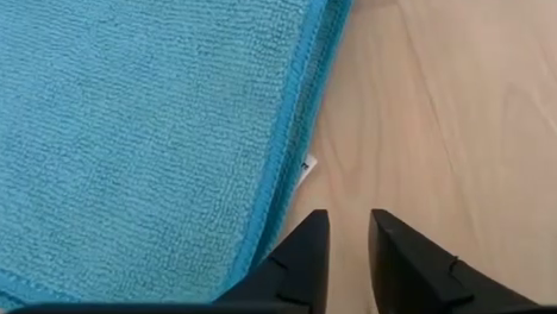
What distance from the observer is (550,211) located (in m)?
0.124

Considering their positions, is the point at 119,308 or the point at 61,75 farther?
the point at 61,75

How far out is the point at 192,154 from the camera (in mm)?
136

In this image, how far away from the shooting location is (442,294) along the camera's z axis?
0.059 m

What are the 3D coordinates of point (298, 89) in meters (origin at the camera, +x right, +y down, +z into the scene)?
(0.007, -0.022, 0.127)

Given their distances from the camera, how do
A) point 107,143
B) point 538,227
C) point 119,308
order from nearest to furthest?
point 119,308
point 538,227
point 107,143

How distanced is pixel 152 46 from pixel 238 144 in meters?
0.049

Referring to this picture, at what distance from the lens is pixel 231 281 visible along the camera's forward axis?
0.416 ft

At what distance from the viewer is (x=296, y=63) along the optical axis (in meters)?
0.126

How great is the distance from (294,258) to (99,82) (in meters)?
0.111

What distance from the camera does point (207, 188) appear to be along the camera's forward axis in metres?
0.133

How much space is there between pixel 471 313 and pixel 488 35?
0.129 metres

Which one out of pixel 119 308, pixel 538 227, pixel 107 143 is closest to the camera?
pixel 119 308

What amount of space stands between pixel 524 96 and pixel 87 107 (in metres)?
0.162

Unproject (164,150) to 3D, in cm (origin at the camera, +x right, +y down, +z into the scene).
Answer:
(-3.9, -0.2, 13.9)

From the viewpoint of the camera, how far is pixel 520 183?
128 millimetres

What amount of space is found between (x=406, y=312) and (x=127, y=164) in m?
0.108

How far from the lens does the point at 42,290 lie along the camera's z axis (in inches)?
5.40

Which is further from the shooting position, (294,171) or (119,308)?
(294,171)

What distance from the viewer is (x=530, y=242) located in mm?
122

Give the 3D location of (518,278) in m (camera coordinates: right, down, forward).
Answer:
(0.080, 0.041, 0.120)

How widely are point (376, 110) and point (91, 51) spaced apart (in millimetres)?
109

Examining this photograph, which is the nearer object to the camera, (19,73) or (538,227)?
(538,227)
